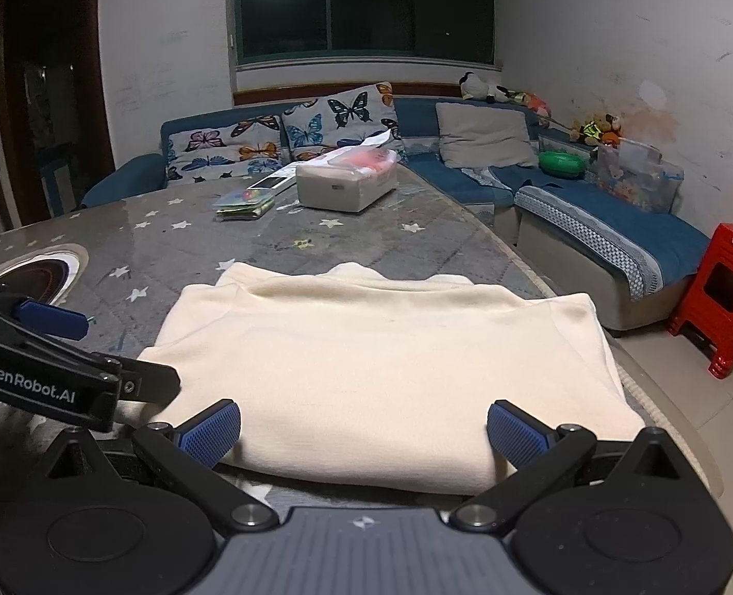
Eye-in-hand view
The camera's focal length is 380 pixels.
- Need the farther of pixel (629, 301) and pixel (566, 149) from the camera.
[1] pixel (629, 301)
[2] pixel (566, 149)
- 2
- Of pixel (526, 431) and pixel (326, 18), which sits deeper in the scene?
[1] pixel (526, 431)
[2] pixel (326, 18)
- 2
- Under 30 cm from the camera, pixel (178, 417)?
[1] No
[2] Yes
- 2
